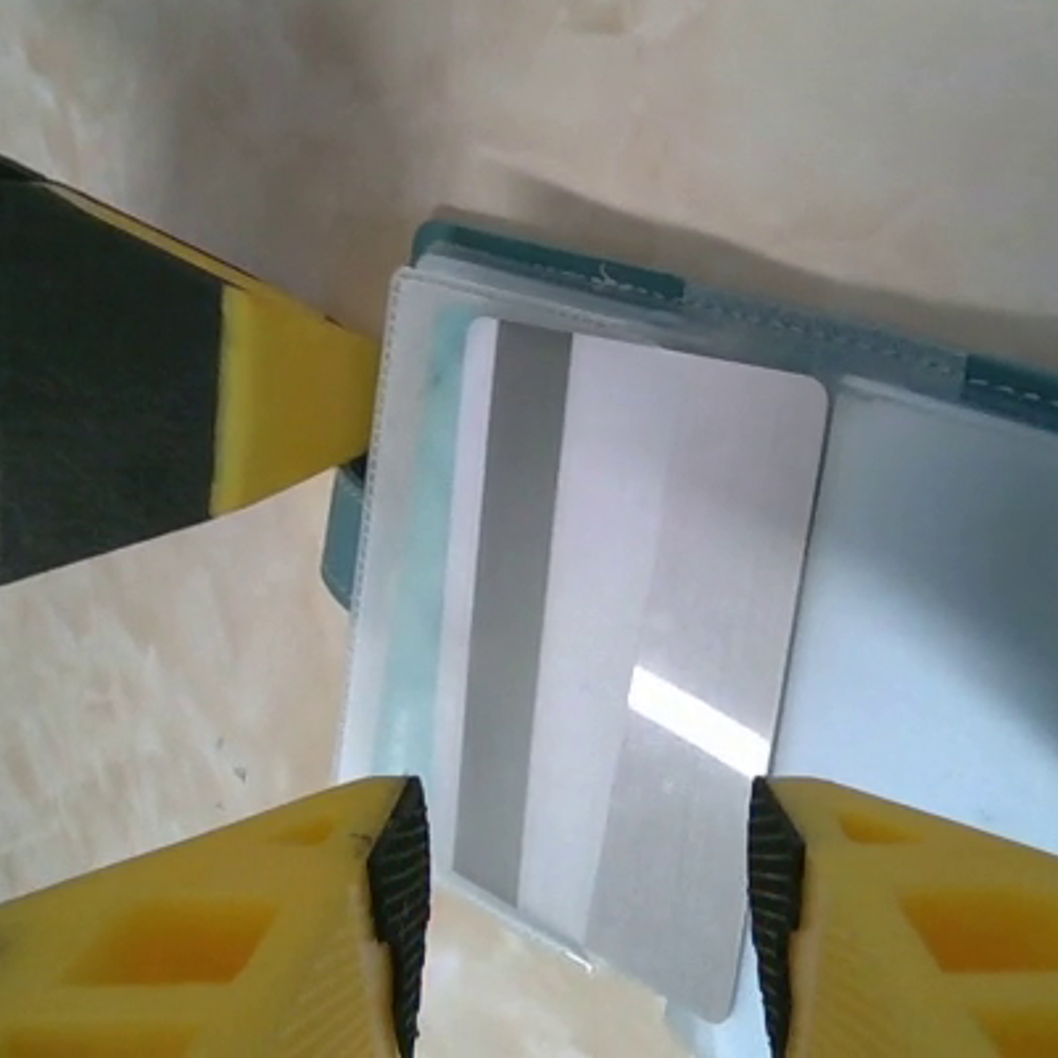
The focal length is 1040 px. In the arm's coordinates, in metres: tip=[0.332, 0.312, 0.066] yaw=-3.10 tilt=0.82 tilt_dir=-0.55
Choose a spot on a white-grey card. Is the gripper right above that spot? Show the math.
White-grey card: pixel (631, 478)
Spot straight below the gripper: (819, 720)
Offset right in the picture ≈ -0.024 m
Offset up in the picture ≈ 0.029 m
Picture right, in the arm's axes = (cos(yaw), sin(yaw)) = (cos(-3.10), sin(-3.10)) = (-0.999, -0.042)
Picture up, in the arm's axes = (-sin(yaw), cos(yaw)) = (0.042, -0.999)
Move = offset right × picture right + offset up × picture up = -0.024 × (-0.999, -0.042) + 0.029 × (0.042, -0.999) = (0.025, -0.028) m
New position = tip + move = (0.332, 0.312) + (0.025, -0.028) = (0.357, 0.284) m
Length of the move = √(0.025² + (-0.028)²) = 0.038 m
Lined up (within 0.02 m)? 0.038 ≥ 0.02, so no
